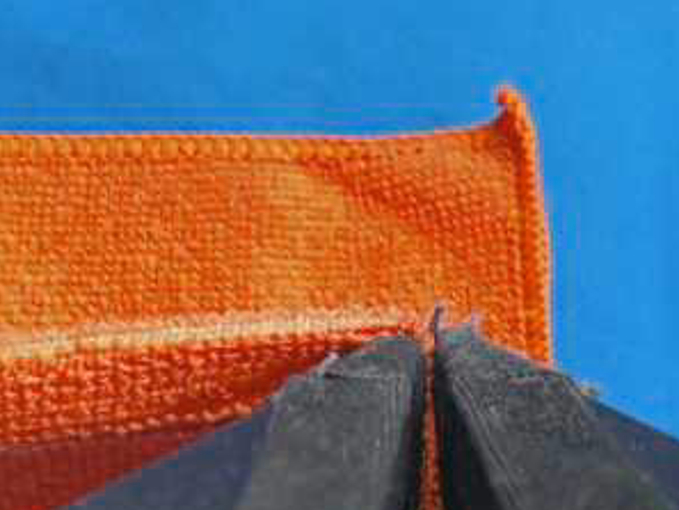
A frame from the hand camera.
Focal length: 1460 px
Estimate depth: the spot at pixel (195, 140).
25.3 centimeters.
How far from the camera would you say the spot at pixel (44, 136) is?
25.3 centimeters.
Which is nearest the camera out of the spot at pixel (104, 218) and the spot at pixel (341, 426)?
The spot at pixel (341, 426).
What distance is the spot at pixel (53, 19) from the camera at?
27.2 centimeters.
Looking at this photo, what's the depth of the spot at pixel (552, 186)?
25.9 centimeters.
